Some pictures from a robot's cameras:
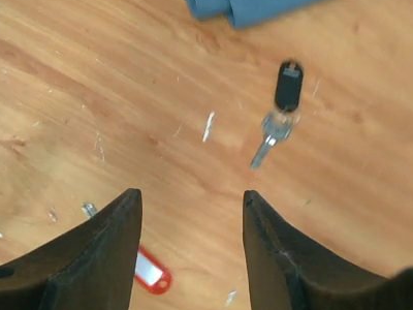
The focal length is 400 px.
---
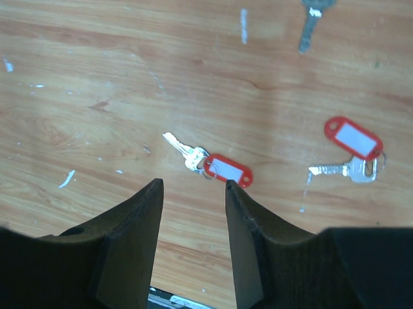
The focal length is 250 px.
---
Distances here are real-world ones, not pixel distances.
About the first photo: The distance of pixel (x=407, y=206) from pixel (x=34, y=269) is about 351mm.
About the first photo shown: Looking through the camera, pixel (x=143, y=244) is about 327mm away.
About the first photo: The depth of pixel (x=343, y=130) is 354mm.
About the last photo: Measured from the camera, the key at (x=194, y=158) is 246mm away.
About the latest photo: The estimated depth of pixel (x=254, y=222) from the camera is 84mm.
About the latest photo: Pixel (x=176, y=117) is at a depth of 240mm.
